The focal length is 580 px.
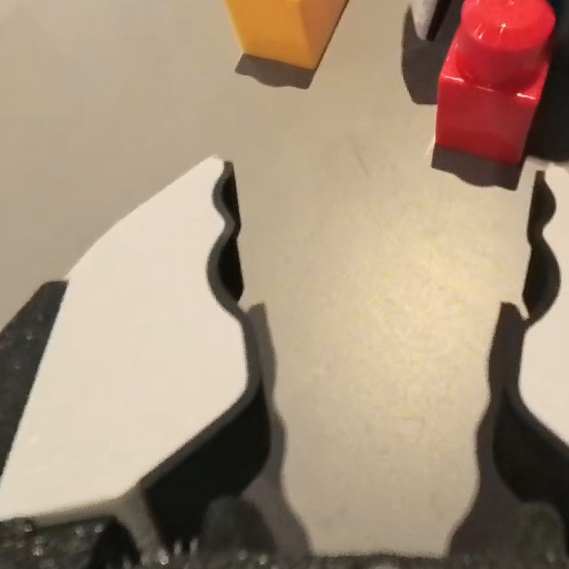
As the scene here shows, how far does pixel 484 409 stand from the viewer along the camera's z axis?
16.9 cm

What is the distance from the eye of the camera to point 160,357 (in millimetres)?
83

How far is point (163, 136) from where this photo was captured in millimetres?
224

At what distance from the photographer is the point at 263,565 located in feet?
0.188

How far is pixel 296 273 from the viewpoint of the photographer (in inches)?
7.69

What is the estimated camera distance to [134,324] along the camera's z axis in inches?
3.48
